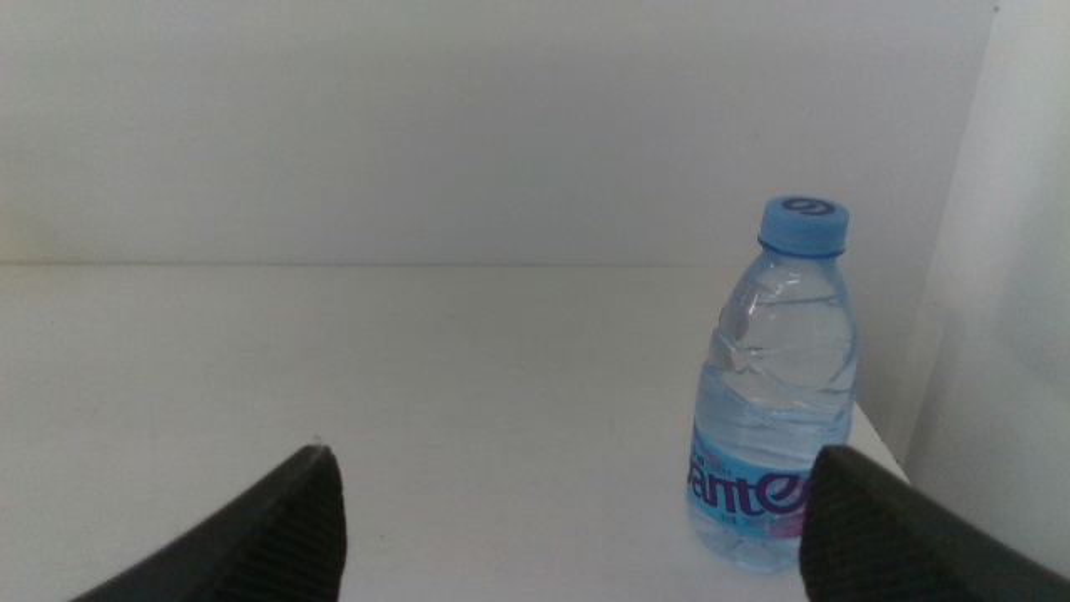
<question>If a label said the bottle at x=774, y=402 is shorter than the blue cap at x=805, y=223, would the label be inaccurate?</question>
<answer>Yes.</answer>
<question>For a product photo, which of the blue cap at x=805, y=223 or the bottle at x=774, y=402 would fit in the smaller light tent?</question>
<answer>The blue cap.</answer>
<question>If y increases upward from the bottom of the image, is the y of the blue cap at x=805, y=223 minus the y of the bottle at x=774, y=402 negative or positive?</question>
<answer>Positive.</answer>
